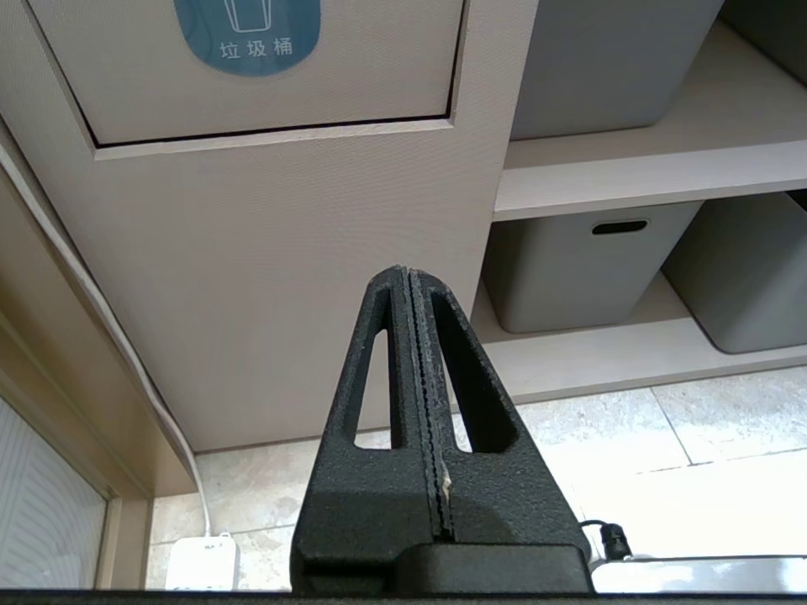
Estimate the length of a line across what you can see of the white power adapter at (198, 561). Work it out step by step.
Actual span: about 10.3 cm
Edges: (168, 561), (238, 561)
Span in the image = 238 - 168 = 70 px
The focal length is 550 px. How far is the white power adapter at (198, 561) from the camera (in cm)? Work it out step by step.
Distance from the camera = focal length * actual span / span in the image = 550 * 10.3 / 70 = 80.9 cm
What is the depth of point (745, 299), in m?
0.87
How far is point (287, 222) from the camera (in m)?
0.53
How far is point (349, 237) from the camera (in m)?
0.56
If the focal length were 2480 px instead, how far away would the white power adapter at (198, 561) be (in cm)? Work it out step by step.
Distance from the camera = focal length * actual span / span in the image = 2480 * 10.3 / 70 = 364.9 cm
